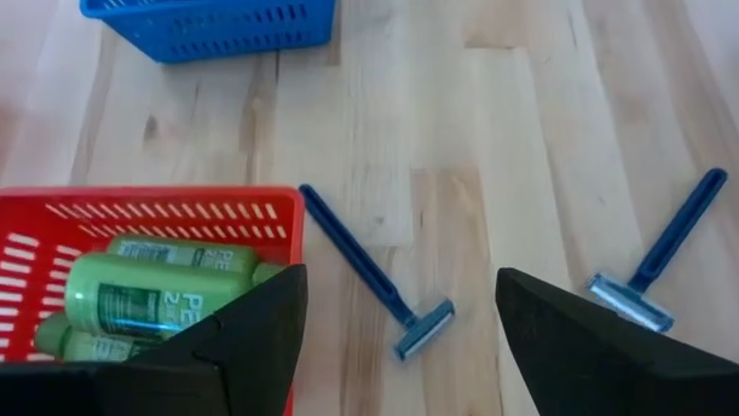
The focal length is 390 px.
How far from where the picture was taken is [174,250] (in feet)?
0.652

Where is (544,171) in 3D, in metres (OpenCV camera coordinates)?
(0.105, -0.022, 0.235)

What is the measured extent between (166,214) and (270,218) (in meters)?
0.053

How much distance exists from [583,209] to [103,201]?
0.254 metres

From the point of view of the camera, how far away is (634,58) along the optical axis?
0.264 metres

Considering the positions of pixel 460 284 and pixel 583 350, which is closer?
pixel 583 350

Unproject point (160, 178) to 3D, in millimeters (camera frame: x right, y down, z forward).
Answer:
(-130, -18, 242)

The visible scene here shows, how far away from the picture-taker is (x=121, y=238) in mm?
205

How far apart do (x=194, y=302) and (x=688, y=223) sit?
0.257 meters

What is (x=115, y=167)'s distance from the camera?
0.245 meters

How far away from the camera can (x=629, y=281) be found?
207mm

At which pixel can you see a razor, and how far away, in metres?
[376,277], 0.211 metres

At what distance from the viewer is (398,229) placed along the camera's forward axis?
22.5cm

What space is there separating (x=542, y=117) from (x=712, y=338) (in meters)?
0.148

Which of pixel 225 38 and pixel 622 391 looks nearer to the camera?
pixel 622 391

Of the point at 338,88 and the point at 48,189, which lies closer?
the point at 48,189

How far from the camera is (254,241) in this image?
0.717 feet

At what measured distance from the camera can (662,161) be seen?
0.769 ft
